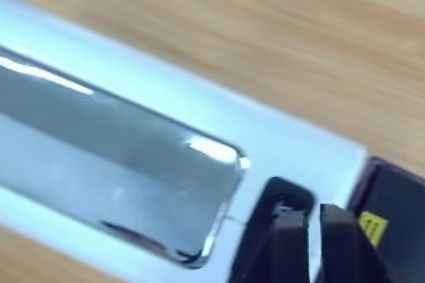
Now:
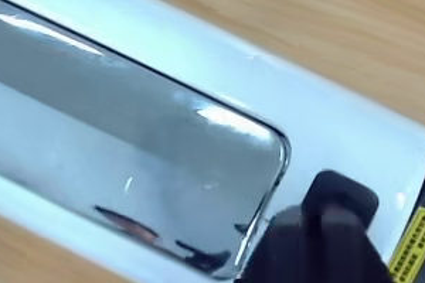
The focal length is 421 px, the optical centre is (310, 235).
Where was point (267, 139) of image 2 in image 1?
[227, 154]
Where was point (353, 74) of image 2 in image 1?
[319, 109]
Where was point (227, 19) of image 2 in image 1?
[206, 65]
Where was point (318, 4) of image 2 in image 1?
[286, 51]
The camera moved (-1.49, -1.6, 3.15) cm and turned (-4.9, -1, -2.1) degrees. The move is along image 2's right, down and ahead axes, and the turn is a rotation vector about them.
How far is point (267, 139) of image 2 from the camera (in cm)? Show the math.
Match in image 1: (227, 154)
Lens distortion: small
Corrected for the turn = (227, 154) rotated by (4.9, 1, 2.1) degrees = (237, 113)
Parallax in x = 237 - 267 = -30 px
Pixels from centre = 237 - 310 = -73 px
Depth = (focal length * move right - pixels from centre * move ahead) / parallax = (421 * (-1.49) - (-73) * 3.15) / (-30) = (-627.29 - (-229.95)) / (-30) = -397.34 / (-30) = 13.2 cm
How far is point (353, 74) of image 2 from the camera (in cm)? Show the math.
Match in image 1: (319, 109)
Lens distortion: small
Corrected for the turn = (319, 109) rotated by (4.9, 1, 2.1) degrees = (332, 69)
Parallax in x = 332 - 353 = -21 px
Pixels from centre = 332 - 310 = 22 px
Depth = (focal length * move right - pixels from centre * move ahead) / parallax = (421 * (-1.49) - 22 * 3.15) / (-21) = (-627.29 - 69.3) / (-21) = -696.59 / (-21) = 33.2 cm
